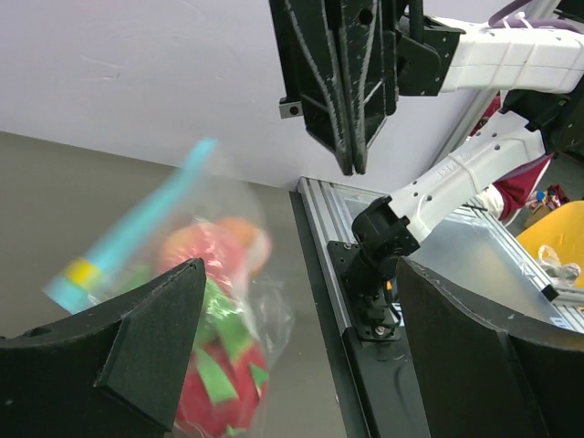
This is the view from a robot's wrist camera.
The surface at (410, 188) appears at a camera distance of 18.8 inches.
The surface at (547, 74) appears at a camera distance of 14.4 inches.
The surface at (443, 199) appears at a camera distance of 17.8 inches.
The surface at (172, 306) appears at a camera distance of 4.5 inches.
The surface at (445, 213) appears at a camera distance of 18.2 inches.
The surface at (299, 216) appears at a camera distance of 27.1 inches.
